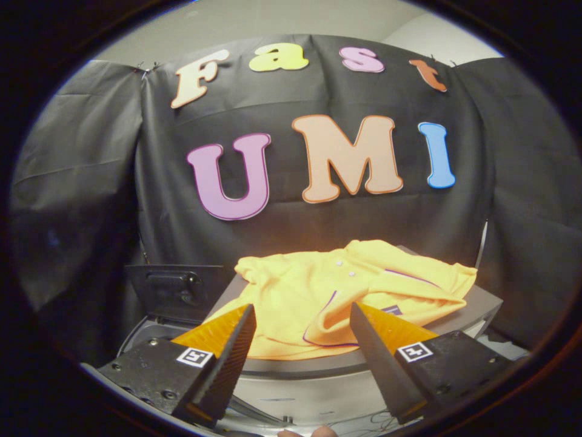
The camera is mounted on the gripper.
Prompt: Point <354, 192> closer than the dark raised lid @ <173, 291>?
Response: no

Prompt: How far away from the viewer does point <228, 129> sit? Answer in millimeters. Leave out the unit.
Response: 559

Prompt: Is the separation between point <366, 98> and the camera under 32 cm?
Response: no

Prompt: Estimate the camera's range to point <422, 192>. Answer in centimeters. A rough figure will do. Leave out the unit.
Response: 56

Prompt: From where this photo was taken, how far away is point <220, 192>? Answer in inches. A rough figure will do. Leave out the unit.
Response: 25

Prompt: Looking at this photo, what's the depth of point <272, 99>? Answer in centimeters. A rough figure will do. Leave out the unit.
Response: 53

